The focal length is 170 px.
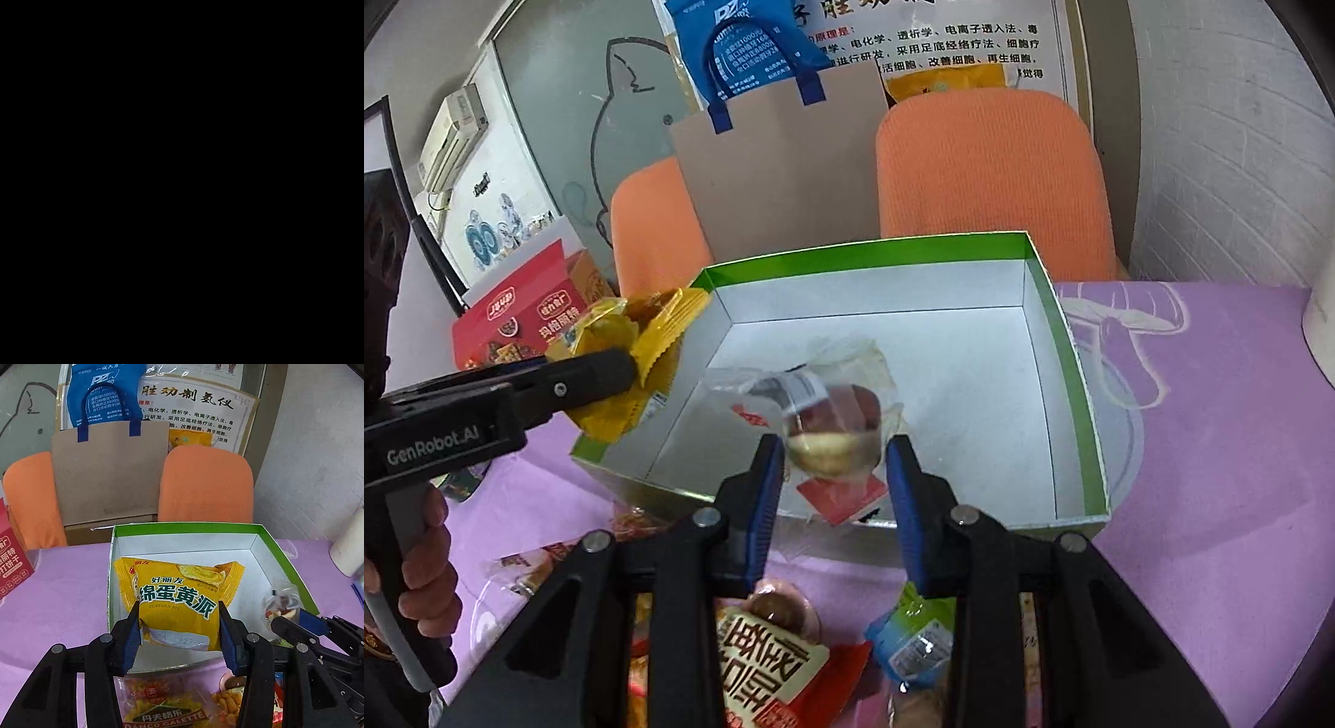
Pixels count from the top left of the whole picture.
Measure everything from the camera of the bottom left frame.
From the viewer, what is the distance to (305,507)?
617 mm

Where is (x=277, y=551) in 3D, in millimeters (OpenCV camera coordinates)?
(174, 7, 281)

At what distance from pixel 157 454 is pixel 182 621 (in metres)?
0.593

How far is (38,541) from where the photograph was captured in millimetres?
587

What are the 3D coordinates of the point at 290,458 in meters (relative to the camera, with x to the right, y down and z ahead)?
(0.532, -0.447, 0.650)

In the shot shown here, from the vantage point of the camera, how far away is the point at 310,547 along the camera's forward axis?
426 millimetres

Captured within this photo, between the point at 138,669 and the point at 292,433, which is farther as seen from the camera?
the point at 292,433

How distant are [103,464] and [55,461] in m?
0.183

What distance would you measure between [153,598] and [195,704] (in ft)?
0.457

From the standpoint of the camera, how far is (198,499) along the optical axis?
0.565 m

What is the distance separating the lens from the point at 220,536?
318mm

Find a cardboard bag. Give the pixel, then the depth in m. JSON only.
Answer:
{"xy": [111, 470], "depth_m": 0.526}

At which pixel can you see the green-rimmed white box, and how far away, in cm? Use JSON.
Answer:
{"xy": [187, 527], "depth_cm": 28.9}

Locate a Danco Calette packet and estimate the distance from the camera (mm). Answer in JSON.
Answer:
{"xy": [167, 708], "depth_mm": 115}

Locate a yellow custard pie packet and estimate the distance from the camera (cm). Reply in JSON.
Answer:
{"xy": [178, 596], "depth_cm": 10.1}

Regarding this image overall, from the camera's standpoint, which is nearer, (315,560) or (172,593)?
(172,593)

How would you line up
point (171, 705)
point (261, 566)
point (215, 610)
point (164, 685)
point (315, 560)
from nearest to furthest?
point (215, 610), point (171, 705), point (164, 685), point (261, 566), point (315, 560)

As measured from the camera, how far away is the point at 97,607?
21.7cm

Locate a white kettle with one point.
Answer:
(360, 543)

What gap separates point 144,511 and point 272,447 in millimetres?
779

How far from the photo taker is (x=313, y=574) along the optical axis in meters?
0.339

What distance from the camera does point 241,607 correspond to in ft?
0.829
